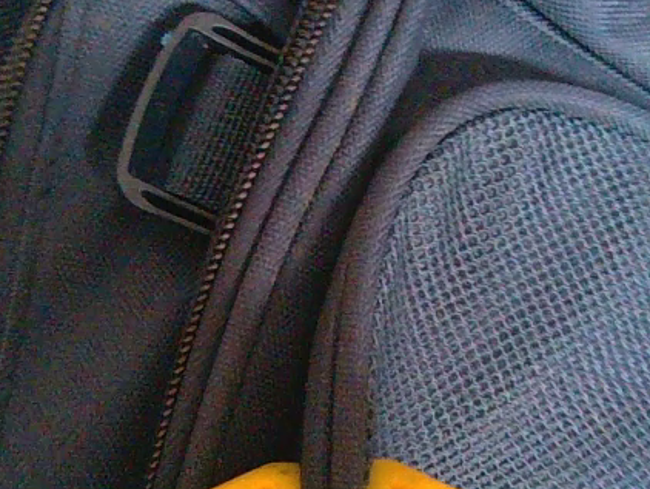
Any idea how far the surface at 464,361 is from the surface at 387,216? In centimetres, please.
=> 3.1 cm
Guess how far the surface at 387,216 is from the lens. In centimetres, please.
=> 9.3 cm
Can you tell if the surface at 197,446 is more than 4.4 cm away from the camera? Answer yes or no.
=> yes
Say the depth of the surface at 456,437. In centimetres, please.
=> 10.2 cm
The surface at 390,441 from the surface at 353,175, distance? In centimetres, please.
=> 4.4 cm
If I'm looking through this camera, how far away is the surface at 464,361? In centimetres, please.
=> 10.5 cm
